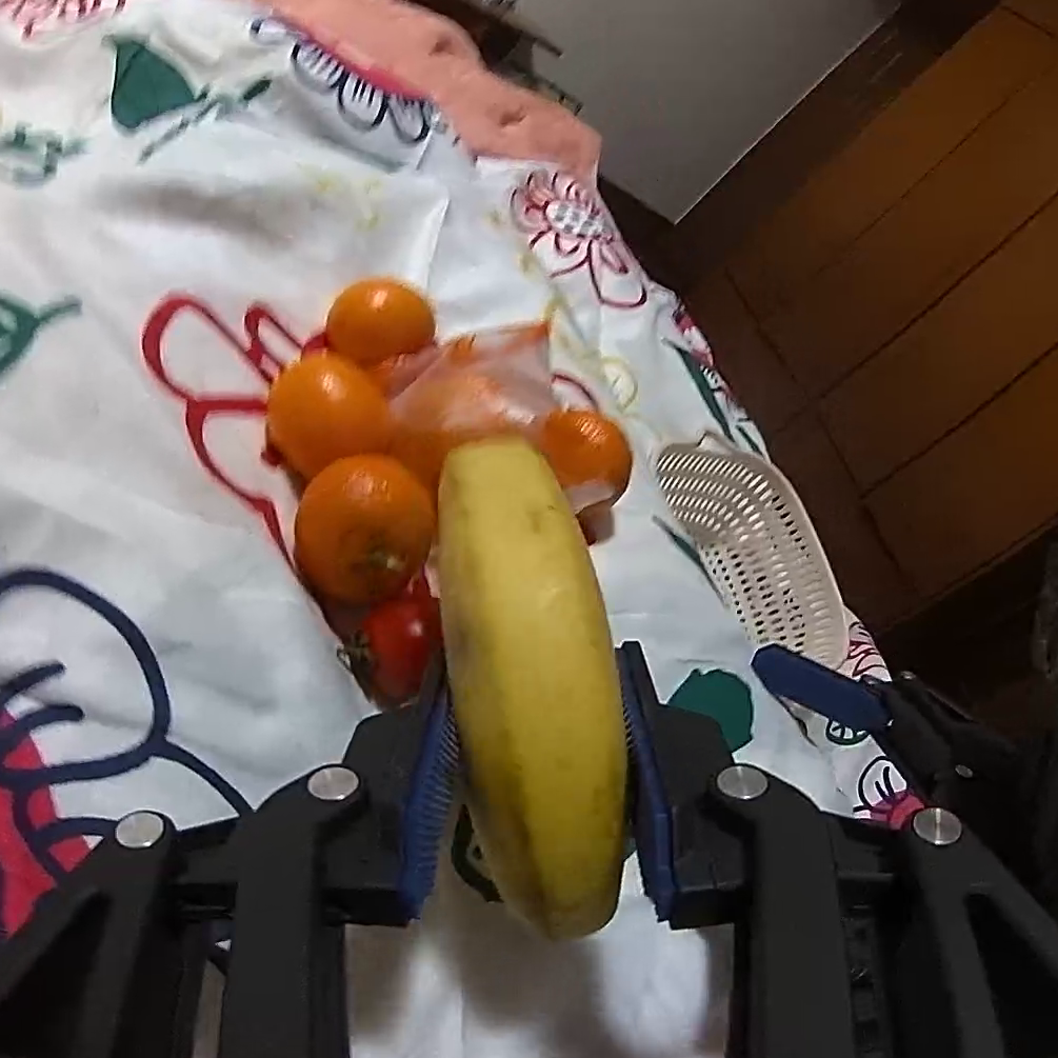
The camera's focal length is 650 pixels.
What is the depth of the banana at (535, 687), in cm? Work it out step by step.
Physical size ≈ 2.5 cm
Endpoints: (453, 701), (617, 674)
Size in the image = √((617 - 453)² + (701 - 674)²) = 166 px
Depth = focal length · physical size / size in the image = 650 · 2.5 / 166 = 9.8 cm
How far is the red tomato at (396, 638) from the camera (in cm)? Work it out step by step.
Physical size ≈ 3.1 cm
Endpoints: (373, 691), (420, 586)
Size in the image = √((420 - 373)² + (691 - 586)²) = 115 px
Depth = focal length · physical size / size in the image = 650 · 3.1 / 115 = 17.5 cm
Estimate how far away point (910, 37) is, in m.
2.287
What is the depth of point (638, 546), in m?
0.250
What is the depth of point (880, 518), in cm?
176.5
